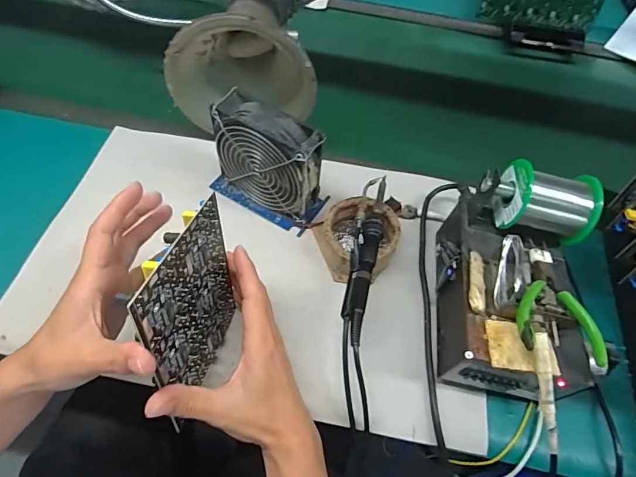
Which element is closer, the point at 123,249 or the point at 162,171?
the point at 123,249

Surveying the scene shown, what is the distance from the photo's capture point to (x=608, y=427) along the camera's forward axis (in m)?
0.384

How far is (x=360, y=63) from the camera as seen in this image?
2.307 feet

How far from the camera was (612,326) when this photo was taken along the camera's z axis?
1.483 feet

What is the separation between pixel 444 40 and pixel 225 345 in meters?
0.681

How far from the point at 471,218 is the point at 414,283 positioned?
0.104 meters

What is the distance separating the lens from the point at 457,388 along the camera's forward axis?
1.284 feet

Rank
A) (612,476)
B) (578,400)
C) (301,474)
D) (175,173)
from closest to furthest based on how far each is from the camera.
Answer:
(301,474)
(612,476)
(578,400)
(175,173)

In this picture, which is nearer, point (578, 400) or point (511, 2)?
point (578, 400)

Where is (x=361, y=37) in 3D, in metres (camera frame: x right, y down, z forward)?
(0.080, -0.369, 0.738)

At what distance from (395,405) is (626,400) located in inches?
9.24

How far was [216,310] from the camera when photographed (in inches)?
14.66

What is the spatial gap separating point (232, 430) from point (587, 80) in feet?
2.728

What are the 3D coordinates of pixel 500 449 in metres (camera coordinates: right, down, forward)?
(0.169, 0.195, 0.372)

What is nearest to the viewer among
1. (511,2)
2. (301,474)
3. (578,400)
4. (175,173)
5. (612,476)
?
(301,474)

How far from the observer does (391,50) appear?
736 millimetres

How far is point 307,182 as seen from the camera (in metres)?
0.430

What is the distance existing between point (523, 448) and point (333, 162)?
385 mm

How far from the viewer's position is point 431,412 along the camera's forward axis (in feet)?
1.266

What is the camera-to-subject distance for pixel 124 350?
0.840ft

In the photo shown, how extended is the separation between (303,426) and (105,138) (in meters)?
0.456

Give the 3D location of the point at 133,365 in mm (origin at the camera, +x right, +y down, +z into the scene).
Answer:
(-115, 79, 250)
